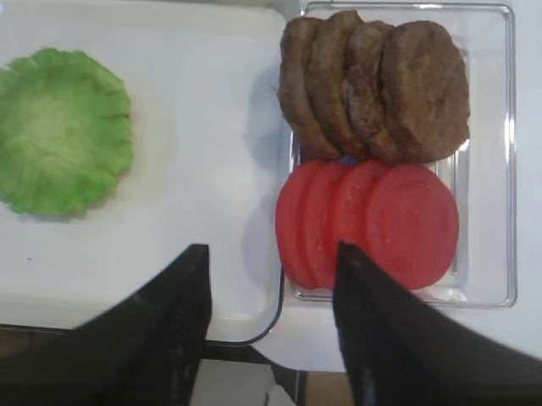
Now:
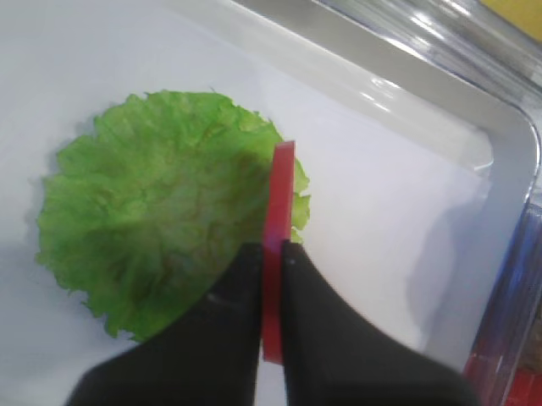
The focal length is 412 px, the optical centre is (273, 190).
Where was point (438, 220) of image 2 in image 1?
[255, 84]
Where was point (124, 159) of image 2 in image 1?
[2, 106]
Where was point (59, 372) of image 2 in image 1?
[13, 256]
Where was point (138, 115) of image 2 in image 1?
[2, 76]
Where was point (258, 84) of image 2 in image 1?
[88, 36]
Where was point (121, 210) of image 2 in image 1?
[8, 137]
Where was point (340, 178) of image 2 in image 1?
[167, 78]
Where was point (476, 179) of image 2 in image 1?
[278, 43]
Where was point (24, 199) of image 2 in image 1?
out of view
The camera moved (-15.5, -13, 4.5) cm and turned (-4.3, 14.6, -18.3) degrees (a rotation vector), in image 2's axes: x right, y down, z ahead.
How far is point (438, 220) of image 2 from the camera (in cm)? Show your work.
In image 1: (255, 84)
Lens distortion: small
Corrected for the turn = (255, 84) rotated by (4.3, -14.6, 18.3) degrees = (189, 29)
Disparity in x = 189 - 438 = -249 px
Pixels from centre = 189 - 273 = -84 px
Depth = (focal length * move right - pixels from centre * move ahead) / disparity = (412 * (-15.5) - (-84) * 4.5) / (-249) = (-6386 - (-378)) / (-249) = -6008 / (-249) = 24.1 cm
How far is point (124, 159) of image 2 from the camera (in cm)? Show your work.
In image 1: (2, 106)
Lens distortion: small
Corrected for the turn = (2, 106) rotated by (4.3, -14.6, 18.3) degrees = (-132, -74)
Disparity in x = -132 - 124 = -256 px
Pixels from centre = -132 - 273 = -405 px
Depth = (focal length * move right - pixels from centre * move ahead) / disparity = (412 * (-15.5) - (-405) * 4.5) / (-256) = (-6386 - (-1822.5)) / (-256) = -4563.5 / (-256) = 17.8 cm
